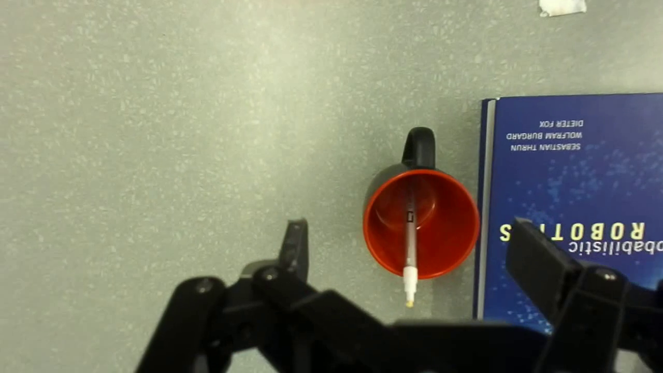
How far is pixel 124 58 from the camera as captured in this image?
14.02 inches

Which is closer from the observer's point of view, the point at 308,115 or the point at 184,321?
the point at 184,321

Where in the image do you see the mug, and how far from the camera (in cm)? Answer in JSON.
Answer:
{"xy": [450, 228], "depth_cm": 32.3}

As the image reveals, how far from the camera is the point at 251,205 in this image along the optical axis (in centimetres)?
38.3

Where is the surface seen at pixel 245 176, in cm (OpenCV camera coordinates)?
(-8.8, -1.1, 37.7)

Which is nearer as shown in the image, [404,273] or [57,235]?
[404,273]

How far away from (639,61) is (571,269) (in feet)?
1.075

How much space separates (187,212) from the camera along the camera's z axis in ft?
1.267

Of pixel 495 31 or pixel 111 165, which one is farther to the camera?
pixel 111 165

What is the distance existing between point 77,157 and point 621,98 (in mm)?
499

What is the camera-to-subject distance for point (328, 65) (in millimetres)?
352

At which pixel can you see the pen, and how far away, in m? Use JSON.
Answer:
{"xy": [411, 248], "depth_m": 0.304}

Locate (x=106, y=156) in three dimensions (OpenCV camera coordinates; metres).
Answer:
(-0.225, -0.031, 0.376)

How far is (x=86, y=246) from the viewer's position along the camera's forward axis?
0.397 m

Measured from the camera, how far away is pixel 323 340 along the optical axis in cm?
8.5

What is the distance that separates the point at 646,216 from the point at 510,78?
0.554 ft

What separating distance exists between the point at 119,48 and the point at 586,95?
0.434m

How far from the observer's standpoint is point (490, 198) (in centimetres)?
33.8

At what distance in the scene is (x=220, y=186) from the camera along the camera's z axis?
379 millimetres
